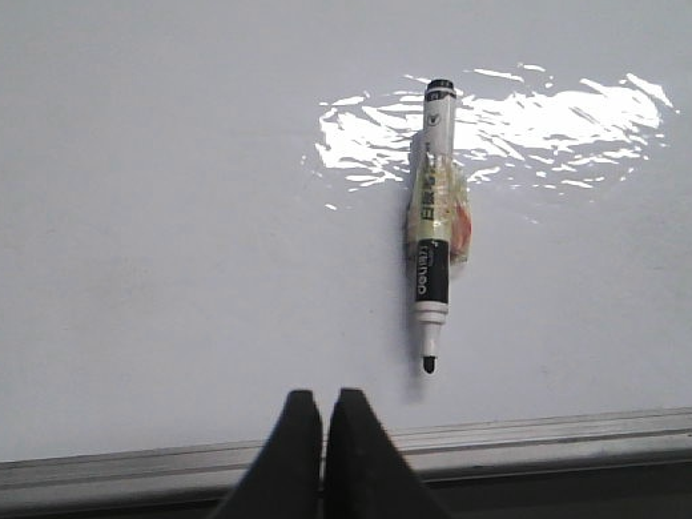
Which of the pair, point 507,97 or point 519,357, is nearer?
point 519,357

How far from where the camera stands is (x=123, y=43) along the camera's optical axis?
0.338m

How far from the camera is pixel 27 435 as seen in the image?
276 mm

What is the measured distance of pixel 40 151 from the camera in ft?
1.037

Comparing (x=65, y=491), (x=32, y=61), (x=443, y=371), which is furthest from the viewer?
(x=32, y=61)

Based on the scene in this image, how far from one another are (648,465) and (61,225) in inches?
11.14

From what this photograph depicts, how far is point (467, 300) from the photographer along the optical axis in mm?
308

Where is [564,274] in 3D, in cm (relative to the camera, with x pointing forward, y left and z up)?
(31.6, -10.4, -0.7)

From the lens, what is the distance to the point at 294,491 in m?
0.080

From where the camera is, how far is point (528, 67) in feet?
1.149

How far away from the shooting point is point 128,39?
33.9 cm

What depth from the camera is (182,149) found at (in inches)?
12.67

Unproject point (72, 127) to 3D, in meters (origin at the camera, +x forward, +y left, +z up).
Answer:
(0.321, 0.135, 0.065)

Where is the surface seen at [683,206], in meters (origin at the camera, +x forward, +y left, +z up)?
(0.333, -0.167, 0.026)

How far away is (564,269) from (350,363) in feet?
0.369

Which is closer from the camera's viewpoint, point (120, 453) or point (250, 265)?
point (120, 453)

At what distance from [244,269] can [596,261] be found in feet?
0.552

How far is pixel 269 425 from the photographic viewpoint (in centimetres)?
28.5

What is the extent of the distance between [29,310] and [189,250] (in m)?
0.075

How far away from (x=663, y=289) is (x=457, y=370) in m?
0.108

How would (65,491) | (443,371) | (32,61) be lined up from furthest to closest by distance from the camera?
(32,61), (443,371), (65,491)

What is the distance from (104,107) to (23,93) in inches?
1.61

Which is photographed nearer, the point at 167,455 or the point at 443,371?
the point at 167,455
